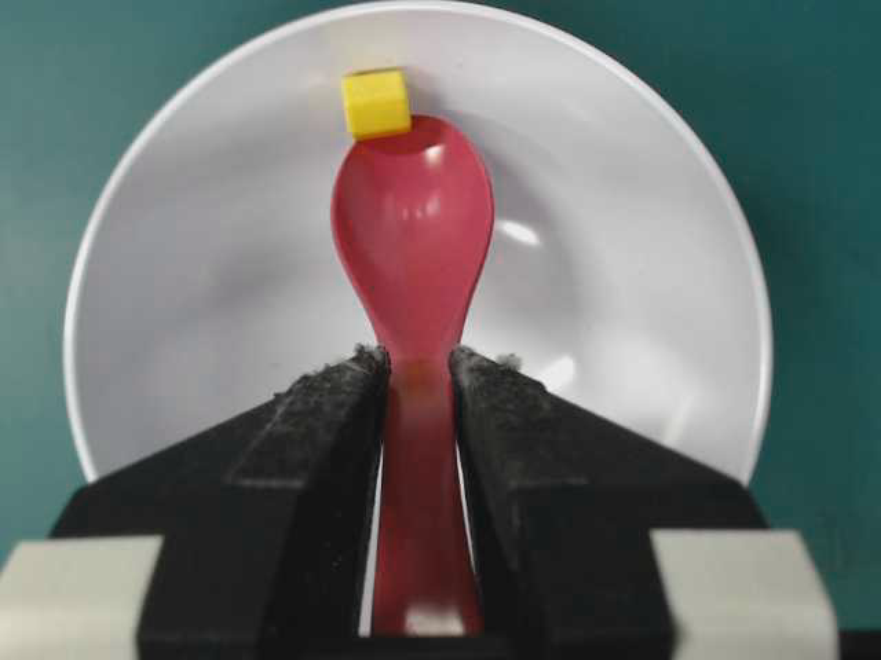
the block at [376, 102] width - 16 mm
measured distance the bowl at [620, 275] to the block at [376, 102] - 75 mm
